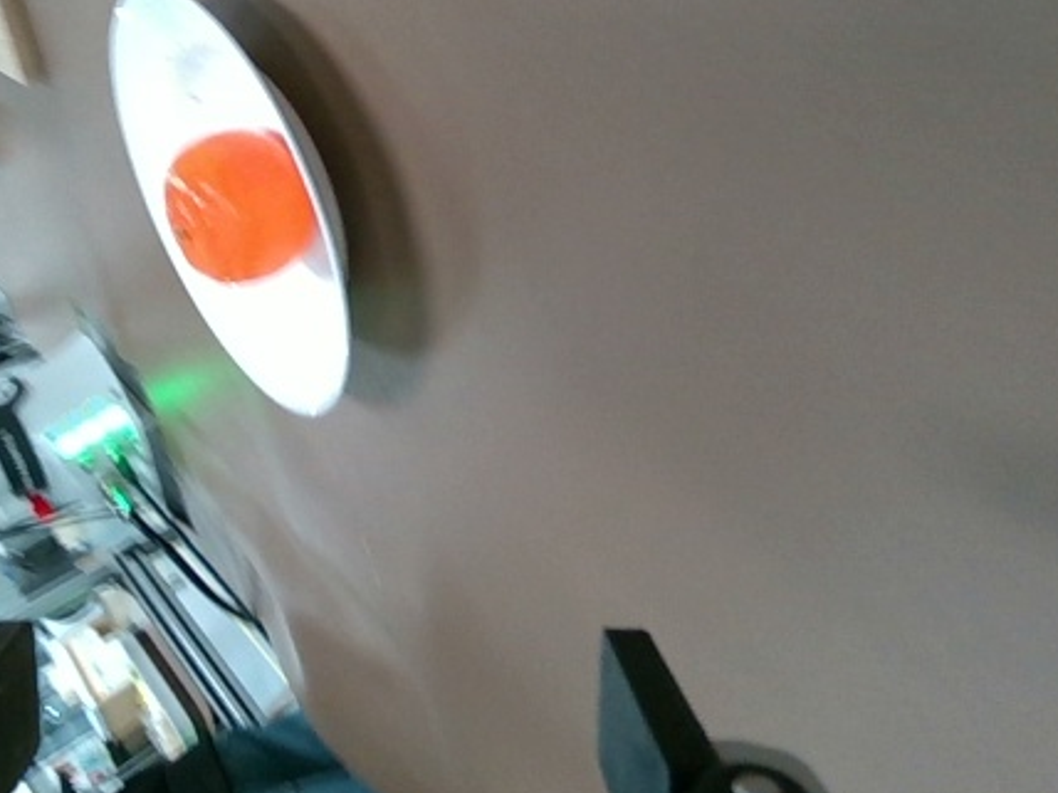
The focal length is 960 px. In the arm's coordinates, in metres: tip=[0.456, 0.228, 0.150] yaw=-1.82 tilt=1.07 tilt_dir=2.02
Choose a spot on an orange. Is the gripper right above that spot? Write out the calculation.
Orange: pixel (241, 206)
Going straight down, the gripper lands at: (844, 299)
Offset right in the picture ≈ -0.233 m
Offset up in the picture ≈ -0.086 m (measured in the arm's xy plane; from this camera angle, the point appears above the landing spot)
Picture right, in the arm's axes = (cos(yaw), sin(yaw)) = (cos(-1.82), sin(-1.82)) = (-0.247, -0.969)
Picture up, in the arm's axes = (-sin(yaw), cos(yaw)) = (0.969, -0.247)
Move = offset right × picture right + offset up × picture up = -0.233 × (-0.247, -0.969) + (-0.086) × (0.969, -0.247) = (-0.026, 0.247) m
Target = tip + move = (0.456, 0.228) + (-0.026, 0.247) = (0.430, 0.475) m
Distance to move = √((-0.026)² + 0.247²) = 0.248 m
Lined up (within 0.02 m)? 0.248 ≥ 0.02, so no
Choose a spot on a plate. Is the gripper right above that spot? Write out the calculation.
Plate: pixel (297, 342)
Going straight down, the gripper lands at: (844, 299)
Offset right in the picture ≈ -0.235 m
Offset up in the picture ≈ -0.180 m
Picture right, in the arm's axes = (cos(yaw), sin(yaw)) = (cos(-1.82), sin(-1.82)) = (-0.247, -0.969)
Picture up, in the arm's axes = (-sin(yaw), cos(yaw)) = (0.969, -0.247)
Move = offset right × picture right + offset up × picture up = -0.235 × (-0.247, -0.969) + (-0.180) × (0.969, -0.247) = (-0.116, 0.272) m
Target = tip + move = (0.456, 0.228) + (-0.116, 0.272) = (0.340, 0.500) m
Distance to move = √((-0.116)² + 0.272²) = 0.296 m
Lined up (within 0.02 m)? 0.296 ≥ 0.02, so no
